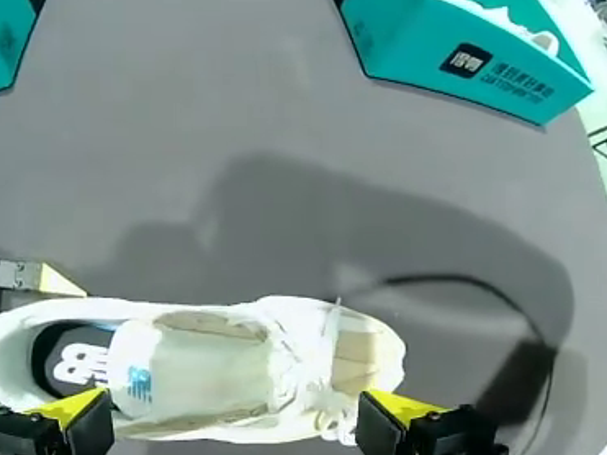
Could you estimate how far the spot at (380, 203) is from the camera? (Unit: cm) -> around 32.8 centimeters
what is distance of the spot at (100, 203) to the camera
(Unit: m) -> around 0.254 meters
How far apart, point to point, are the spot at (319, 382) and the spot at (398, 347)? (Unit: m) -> around 0.072 meters
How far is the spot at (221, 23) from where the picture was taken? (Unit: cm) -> around 34.5 centimeters
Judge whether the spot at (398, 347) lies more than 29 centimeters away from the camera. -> no
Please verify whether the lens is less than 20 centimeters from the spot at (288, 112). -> no
